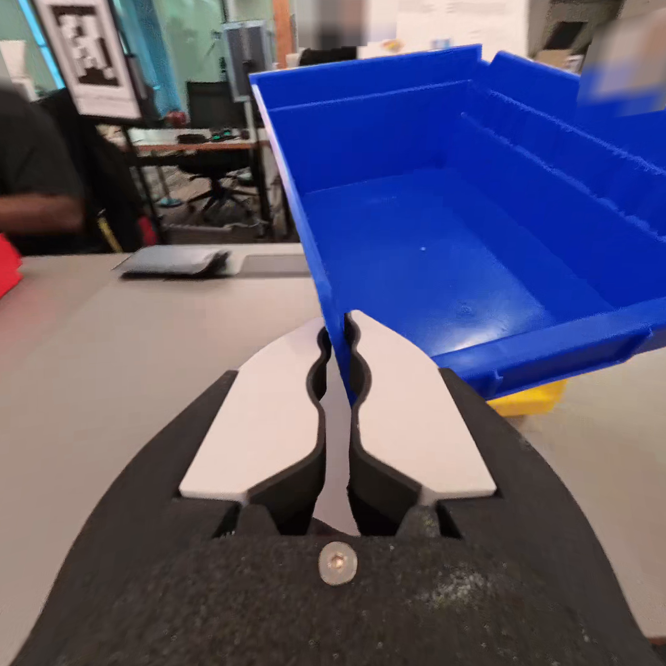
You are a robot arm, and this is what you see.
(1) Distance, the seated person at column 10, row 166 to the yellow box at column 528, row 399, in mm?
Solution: 1260
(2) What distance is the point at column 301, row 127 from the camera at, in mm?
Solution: 301
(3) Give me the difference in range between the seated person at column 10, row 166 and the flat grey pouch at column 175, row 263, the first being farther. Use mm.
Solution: 172
